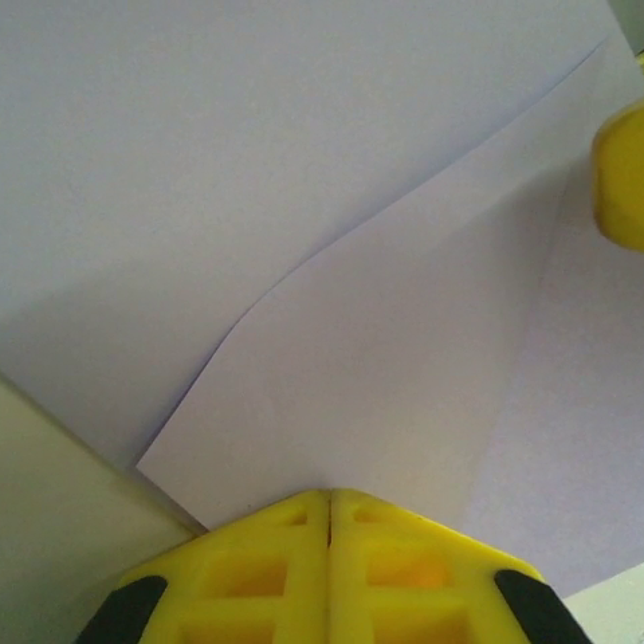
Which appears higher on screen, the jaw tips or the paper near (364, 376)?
the paper near (364, 376)
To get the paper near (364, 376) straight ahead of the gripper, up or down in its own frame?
up
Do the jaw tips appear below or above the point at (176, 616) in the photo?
above
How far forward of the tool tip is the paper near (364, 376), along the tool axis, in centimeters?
1.2 centimeters
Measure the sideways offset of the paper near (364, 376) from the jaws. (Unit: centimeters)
right: 0.6 centimeters
